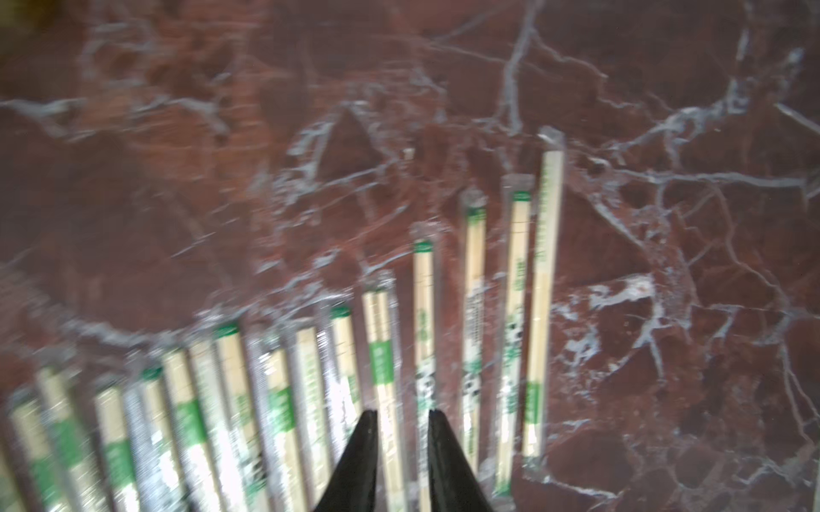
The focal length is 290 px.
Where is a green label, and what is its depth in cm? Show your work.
Position in the image: (380, 349)
Endpoints: (380, 341), (384, 384)
Size in the image = sqrt((384 - 380)^2 + (384 - 341)^2) = 43 px
Real size ≈ 2.7 cm
Distance from the camera = focal length * real size / size in the image = 290 * 2.7 / 43 = 18.2 cm
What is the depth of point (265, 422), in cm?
18.5
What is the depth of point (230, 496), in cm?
18.7
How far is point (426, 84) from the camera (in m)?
0.180
